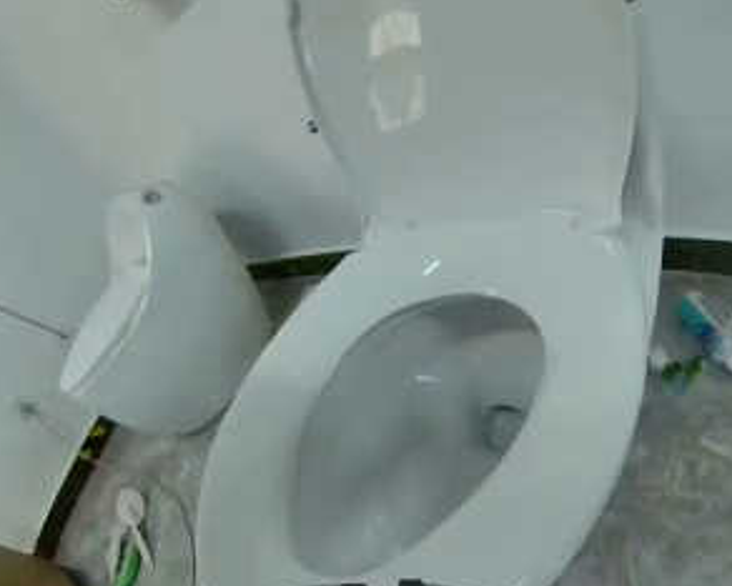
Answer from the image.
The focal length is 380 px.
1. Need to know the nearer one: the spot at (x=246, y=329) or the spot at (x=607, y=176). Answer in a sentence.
The spot at (x=607, y=176) sits closer.
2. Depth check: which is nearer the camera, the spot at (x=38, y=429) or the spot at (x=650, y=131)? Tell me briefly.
Going with the spot at (x=650, y=131).
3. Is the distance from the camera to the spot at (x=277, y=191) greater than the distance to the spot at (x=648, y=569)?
Yes
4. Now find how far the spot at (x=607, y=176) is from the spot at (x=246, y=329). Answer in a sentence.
The distance is about 103.9 cm.
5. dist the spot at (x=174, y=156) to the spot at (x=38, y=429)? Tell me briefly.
Looks like 118.8 cm.
